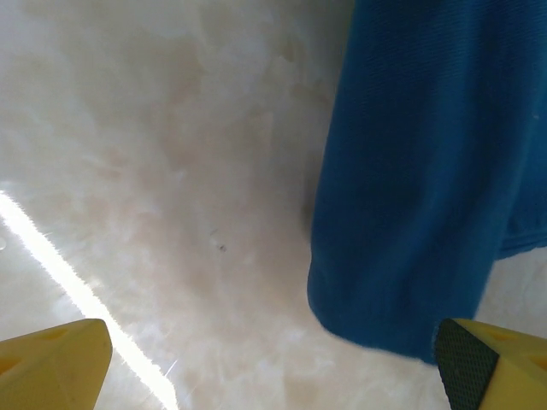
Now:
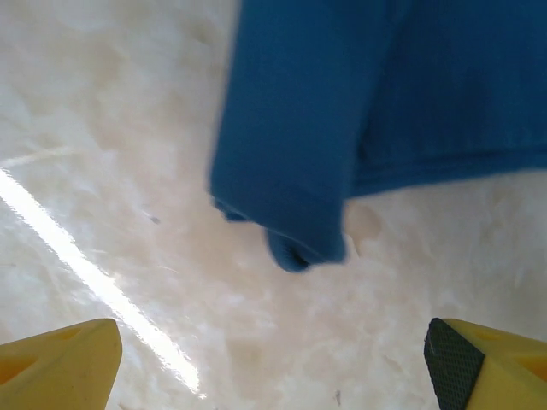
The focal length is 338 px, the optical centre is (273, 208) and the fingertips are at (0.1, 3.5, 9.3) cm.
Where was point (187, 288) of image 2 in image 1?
[248, 322]
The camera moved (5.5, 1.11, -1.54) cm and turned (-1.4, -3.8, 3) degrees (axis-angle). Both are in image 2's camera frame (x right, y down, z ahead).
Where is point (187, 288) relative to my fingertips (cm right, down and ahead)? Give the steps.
Match in image 1: (248, 322)
Lens distortion: small
With the camera's turn undone = (248, 322) rotated by (1.4, 3.8, -3) degrees = (276, 313)
Parallax in x = 276 - 187 = 89 px
Pixels from centre = 276 - 273 = 3 px
Depth = (focal length · move right - pixels from centre · move ahead) / parallax = (338 · 5.5 - 3 · (-1.54)) / 89 = (1859 - (-4.62)) / 89 = 1863.62 / 89 = 20.9 cm
Right of the camera = (x - centre x) · depth / focal length = (187 - 273) · 20.9 / 338 = -5.3 cm
Down from the camera = (y - centre y) · depth / focal length = (288 - 208) · 20.9 / 338 = 4.9 cm
Offset = (right, down, depth) - fingertips = (-5.3, 4.9, 20.9) - (0.1, 3.5, 9.3) = (-5.4, 1.4, 11.6) cm
Between the fingers? no
